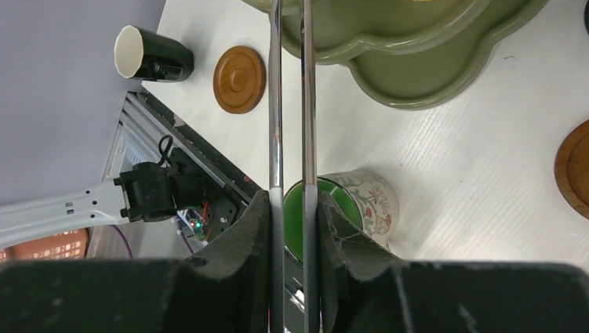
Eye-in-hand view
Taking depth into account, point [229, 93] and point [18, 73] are 37.4 centimetres apart.
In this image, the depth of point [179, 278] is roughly 4.1 centimetres.
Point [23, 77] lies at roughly 59.6 centimetres from the camera.
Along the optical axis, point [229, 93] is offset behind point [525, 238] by 22.3 centimetres.
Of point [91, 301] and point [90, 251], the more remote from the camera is point [90, 251].
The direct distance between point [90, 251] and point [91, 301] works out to 102.5 centimetres.
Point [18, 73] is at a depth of 58.7 centimetres.
